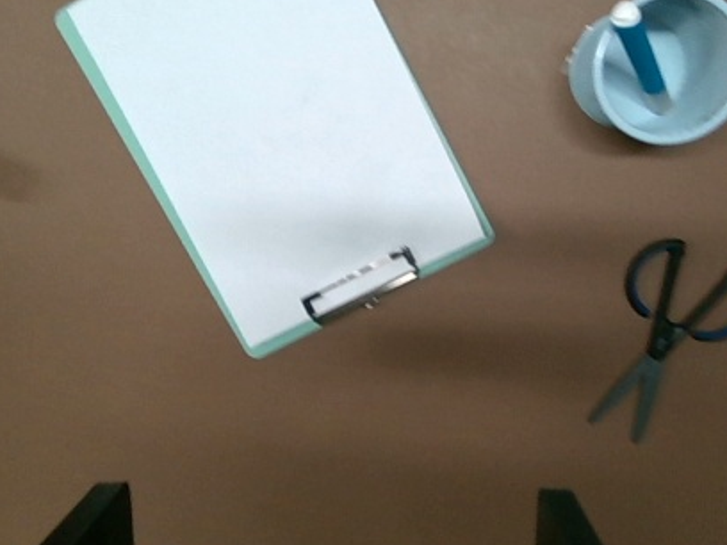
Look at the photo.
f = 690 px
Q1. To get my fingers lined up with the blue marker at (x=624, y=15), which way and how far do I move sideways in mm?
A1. right by 144

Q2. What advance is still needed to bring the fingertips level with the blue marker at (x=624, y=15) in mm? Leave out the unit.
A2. 231

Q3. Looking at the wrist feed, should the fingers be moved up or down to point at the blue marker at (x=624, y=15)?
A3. up

